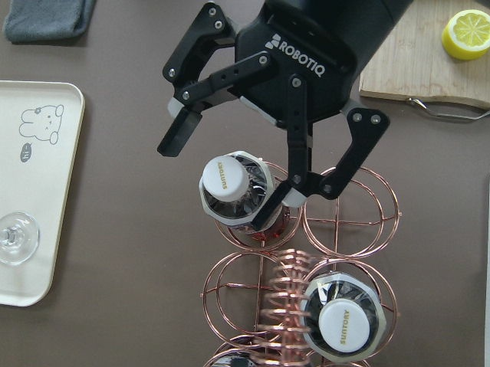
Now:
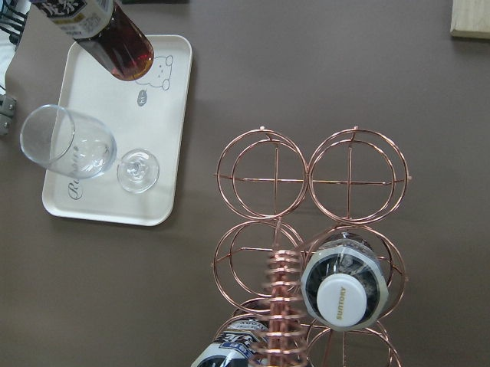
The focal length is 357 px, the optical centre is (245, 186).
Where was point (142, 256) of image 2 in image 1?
[14, 341]
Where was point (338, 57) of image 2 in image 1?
[243, 113]
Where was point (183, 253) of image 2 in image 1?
[62, 338]
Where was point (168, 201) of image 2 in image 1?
[46, 275]
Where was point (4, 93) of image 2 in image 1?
out of view
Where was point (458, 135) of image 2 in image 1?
[366, 204]
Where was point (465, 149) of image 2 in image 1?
[374, 219]
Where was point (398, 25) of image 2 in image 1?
hidden
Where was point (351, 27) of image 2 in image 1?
hidden
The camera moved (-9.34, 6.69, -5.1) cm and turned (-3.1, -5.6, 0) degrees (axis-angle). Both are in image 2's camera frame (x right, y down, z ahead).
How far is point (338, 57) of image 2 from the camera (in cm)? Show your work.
Same point in image 1: (243, 113)
Lens distortion: small
Without the rotation = (243, 113) rotated by (3.1, 5.6, 0) degrees = (278, 92)
Parallax in x = 278 - 338 = -60 px
Pixels from centre = 278 - 245 = 33 px
Depth = (focal length * move right - pixels from centre * move ahead) / parallax = (357 * (-9.34) - 33 * (-5.1)) / (-60) = (-3334.38 - (-168.3)) / (-60) = -3166.08 / (-60) = 52.8 cm
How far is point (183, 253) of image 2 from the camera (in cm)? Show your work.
Same point in image 1: (62, 338)
Lens distortion: small
Without the rotation = (62, 338) rotated by (3.1, 5.6, 0) degrees = (107, 310)
Parallax in x = 107 - 183 = -76 px
Pixels from centre = 107 - 245 = -138 px
Depth = (focal length * move right - pixels from centre * move ahead) / parallax = (357 * (-9.34) - (-138) * (-5.1)) / (-76) = (-3334.38 - 703.8) / (-76) = -4038.18 / (-76) = 53.1 cm
